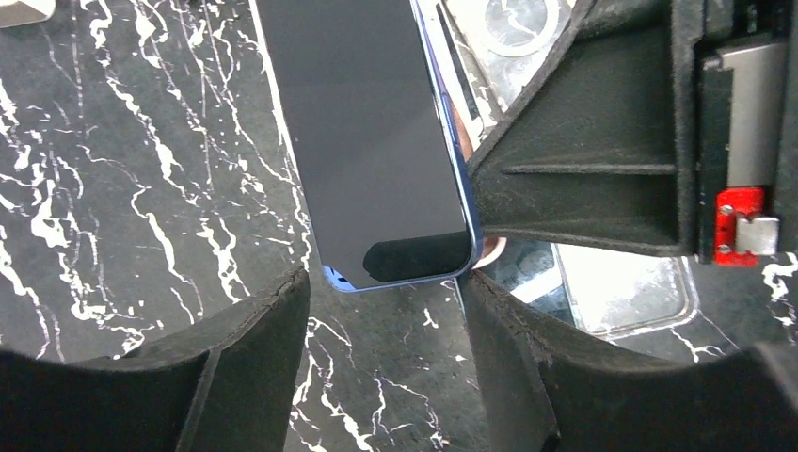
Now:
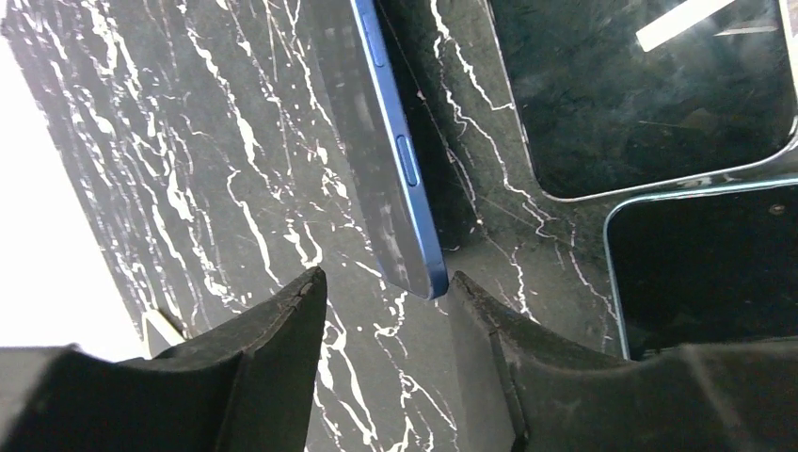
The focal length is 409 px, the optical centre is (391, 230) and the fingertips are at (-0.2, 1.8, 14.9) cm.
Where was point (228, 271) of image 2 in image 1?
[114, 287]
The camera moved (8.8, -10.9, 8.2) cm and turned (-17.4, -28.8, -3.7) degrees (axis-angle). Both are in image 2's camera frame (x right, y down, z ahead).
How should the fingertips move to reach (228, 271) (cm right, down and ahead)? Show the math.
Same point in image 1: (114, 287)
Lens distortion: small
Corrected for the turn = (114, 287) rotated by (17.4, 28.8, 3.7) degrees = (354, 151)
Shift in x = 354 − 228 = 126 px
Pixels from centre = 354 − 391 = -37 px
Depth = (focal length × move right − pixels from centre × move ahead) ÷ shift = (409 × 8.8 − (-37) × 8.2) ÷ 126 = (3599.2 − (-303.4)) ÷ 126 = 3902.6 ÷ 126 = 31.0 cm
Right of the camera ≈ -12.5 cm
Down from the camera ≈ 3.2 cm
Offset = (right, down, depth) − fingertips = (-12.5, 3.2, 31.0) − (-0.2, 1.8, 14.9) = (-12.3, 1.4, 16.1) cm
Is that point where the fingertips would close? no
